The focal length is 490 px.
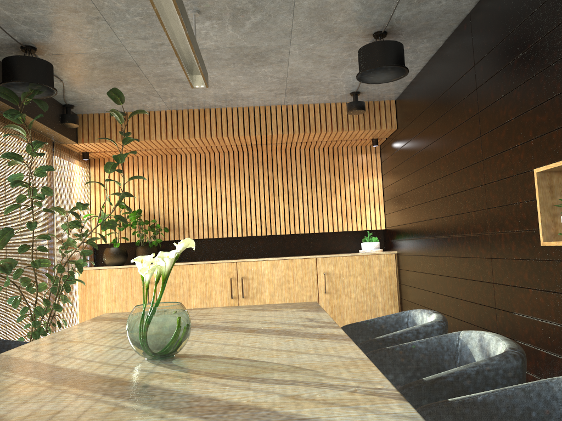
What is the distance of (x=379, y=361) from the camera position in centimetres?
254

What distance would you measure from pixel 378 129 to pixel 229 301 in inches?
134

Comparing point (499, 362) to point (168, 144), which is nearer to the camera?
point (499, 362)

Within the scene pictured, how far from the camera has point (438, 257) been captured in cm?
566

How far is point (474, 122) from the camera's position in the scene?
4.52m

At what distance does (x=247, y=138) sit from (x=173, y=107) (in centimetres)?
115

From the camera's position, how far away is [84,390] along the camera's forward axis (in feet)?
5.70

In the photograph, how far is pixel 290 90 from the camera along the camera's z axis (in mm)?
6460

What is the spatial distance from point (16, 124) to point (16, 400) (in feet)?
16.5

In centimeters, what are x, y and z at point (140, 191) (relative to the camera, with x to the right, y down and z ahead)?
(-233, -31, 809)

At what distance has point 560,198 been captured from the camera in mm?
3083

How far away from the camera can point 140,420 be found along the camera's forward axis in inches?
54.6

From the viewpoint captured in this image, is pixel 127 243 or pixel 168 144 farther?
pixel 127 243

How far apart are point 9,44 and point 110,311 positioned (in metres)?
4.10

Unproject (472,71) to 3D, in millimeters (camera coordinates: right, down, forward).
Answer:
(1773, -1290, 4512)

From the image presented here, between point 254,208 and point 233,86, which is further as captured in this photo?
point 254,208

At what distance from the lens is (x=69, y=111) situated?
21.6ft

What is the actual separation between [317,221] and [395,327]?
4759 mm

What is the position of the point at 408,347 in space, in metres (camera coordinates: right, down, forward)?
(0.66, 0.71, 2.54)

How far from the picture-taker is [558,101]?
3214mm

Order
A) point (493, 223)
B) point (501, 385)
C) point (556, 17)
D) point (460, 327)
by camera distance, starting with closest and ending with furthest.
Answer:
point (501, 385) < point (556, 17) < point (493, 223) < point (460, 327)

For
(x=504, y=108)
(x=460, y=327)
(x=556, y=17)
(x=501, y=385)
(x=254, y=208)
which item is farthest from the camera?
(x=254, y=208)

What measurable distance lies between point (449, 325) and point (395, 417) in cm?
446
